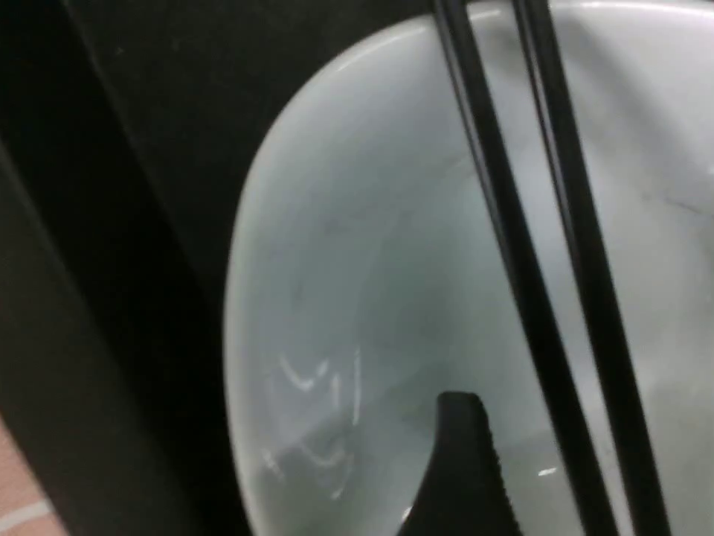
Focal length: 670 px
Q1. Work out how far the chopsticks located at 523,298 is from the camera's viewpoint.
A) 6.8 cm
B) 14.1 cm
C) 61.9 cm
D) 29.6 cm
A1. B

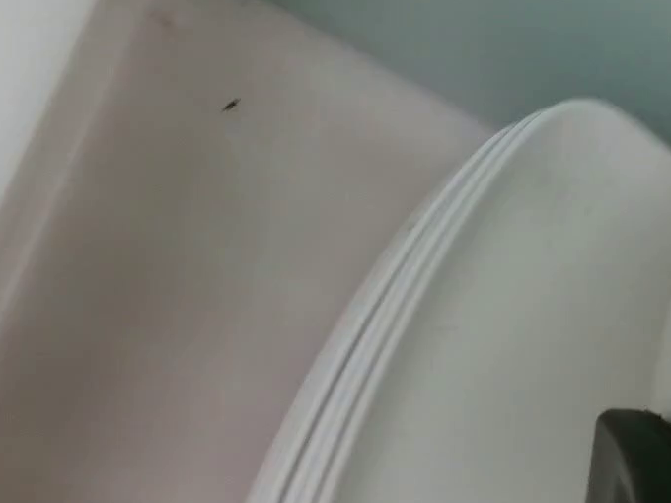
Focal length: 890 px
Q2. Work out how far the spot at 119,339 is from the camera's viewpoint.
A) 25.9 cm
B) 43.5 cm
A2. A

